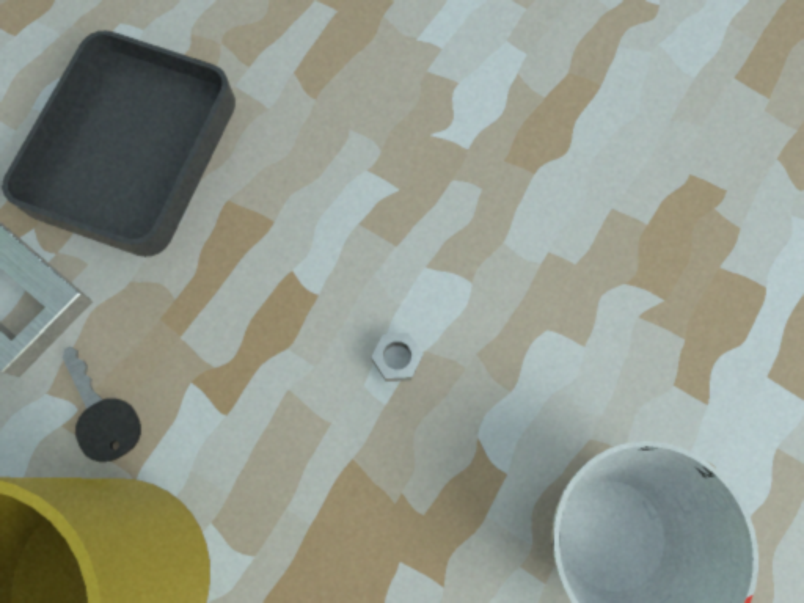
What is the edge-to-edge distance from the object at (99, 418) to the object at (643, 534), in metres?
0.173
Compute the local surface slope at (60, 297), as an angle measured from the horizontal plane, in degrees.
1
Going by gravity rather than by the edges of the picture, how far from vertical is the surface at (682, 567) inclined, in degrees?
16
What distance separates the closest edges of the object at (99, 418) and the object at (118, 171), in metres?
0.049
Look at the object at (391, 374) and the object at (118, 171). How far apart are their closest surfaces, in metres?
0.109
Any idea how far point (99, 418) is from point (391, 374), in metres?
0.125
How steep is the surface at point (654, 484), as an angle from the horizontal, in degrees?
74
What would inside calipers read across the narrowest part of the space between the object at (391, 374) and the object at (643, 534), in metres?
0.076
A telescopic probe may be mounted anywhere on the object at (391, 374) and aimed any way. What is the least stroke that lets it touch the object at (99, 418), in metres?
0.103
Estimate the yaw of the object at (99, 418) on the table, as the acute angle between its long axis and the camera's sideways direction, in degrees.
59
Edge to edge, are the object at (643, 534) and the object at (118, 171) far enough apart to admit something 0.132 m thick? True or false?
True
